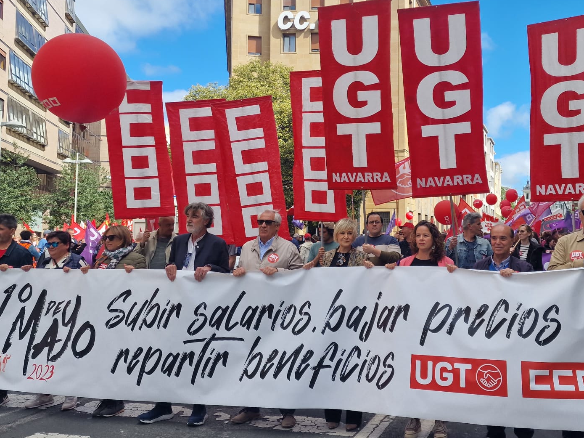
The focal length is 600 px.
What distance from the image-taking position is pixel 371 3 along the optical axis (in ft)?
21.6

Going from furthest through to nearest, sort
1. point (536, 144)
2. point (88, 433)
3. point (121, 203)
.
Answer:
point (121, 203), point (536, 144), point (88, 433)

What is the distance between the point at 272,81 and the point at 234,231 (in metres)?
30.2

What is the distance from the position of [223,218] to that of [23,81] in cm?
3832

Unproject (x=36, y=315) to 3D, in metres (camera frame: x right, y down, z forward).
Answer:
(-2.41, 0.91, 5.96)

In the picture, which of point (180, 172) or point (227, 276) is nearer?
point (227, 276)

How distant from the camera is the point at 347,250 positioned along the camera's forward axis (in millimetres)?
5394

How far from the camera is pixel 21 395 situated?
6.50 metres

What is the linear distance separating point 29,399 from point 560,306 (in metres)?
5.06

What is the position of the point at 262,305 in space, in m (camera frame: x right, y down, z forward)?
(-0.24, 0.74, 5.26)

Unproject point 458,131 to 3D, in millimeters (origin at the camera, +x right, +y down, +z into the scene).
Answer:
(1756, -921, 6221)

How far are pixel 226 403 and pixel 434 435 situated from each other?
5.63ft

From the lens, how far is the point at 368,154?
6828 millimetres

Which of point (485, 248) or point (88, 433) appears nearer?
point (88, 433)

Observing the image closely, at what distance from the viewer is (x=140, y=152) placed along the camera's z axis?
8.92 m

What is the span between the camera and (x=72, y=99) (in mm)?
6999

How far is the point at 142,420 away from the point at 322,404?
159cm

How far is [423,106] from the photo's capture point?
6.38 m

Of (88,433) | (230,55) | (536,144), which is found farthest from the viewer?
(230,55)

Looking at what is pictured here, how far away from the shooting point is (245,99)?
854 centimetres

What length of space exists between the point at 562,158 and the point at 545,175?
244 millimetres

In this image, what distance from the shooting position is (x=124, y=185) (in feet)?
29.4

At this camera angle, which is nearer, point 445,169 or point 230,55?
point 445,169
